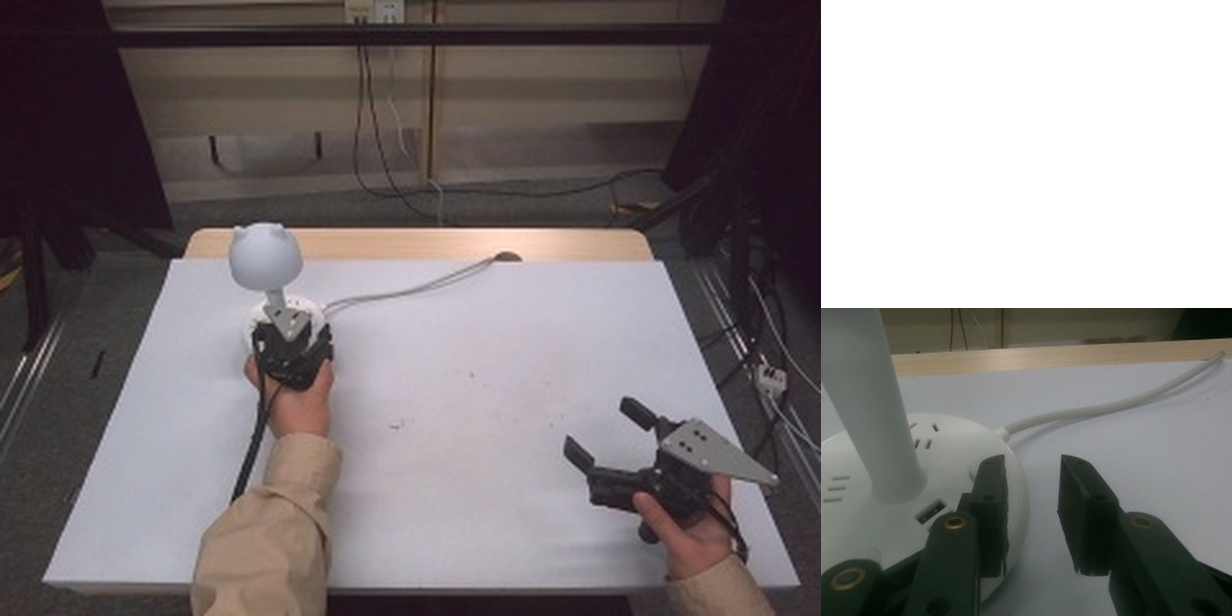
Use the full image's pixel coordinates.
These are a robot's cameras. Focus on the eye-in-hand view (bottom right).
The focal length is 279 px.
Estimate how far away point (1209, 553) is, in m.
0.136
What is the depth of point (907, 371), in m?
0.296
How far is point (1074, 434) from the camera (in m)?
0.200
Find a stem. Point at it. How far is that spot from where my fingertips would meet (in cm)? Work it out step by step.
Where the fingertips would meet: at (1031, 477), depth ≈ 11.2 cm
Stem: at (867, 404), depth ≈ 8.8 cm
Forward = object depth - fingertip depth = 8.8 - 11.2 = -2.4 cm
Right of the fingertips ≈ -5.4 cm
Down from the fingertips ≈ -2.5 cm
Straight-line distance = √(forward² + right² + down²) = √((-2.4)² + (-5.4)² + (-2.5)²) = 6.4 cm
